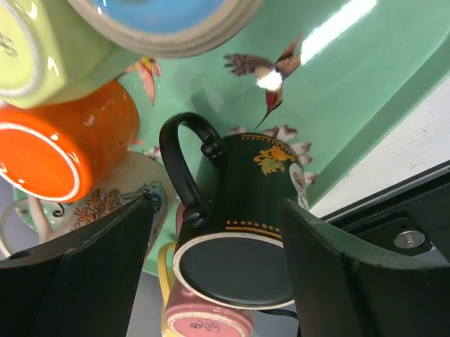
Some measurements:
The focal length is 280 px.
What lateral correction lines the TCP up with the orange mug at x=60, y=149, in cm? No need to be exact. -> left by 10 cm
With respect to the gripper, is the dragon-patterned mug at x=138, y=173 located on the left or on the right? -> left
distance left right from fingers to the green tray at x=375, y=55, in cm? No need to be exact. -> right by 11 cm
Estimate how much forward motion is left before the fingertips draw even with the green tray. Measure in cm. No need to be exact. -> 11 cm
